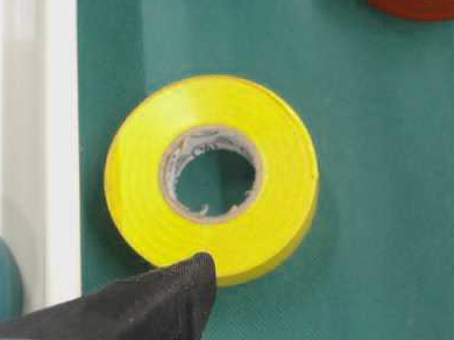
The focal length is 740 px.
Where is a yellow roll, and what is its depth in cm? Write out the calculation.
Location: (203, 113)
Edges: (111, 145), (314, 207)
Apparent size = √((314 − 111)² + (207 − 145)²) = 212 px
Physical size ≈ 7.4 cm
Depth = focal length × physical size / apparent size = 740 × 7.4 / 212 = 25.8 cm
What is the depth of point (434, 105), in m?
0.28
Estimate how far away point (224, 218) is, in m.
0.25
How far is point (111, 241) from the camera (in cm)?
26.7
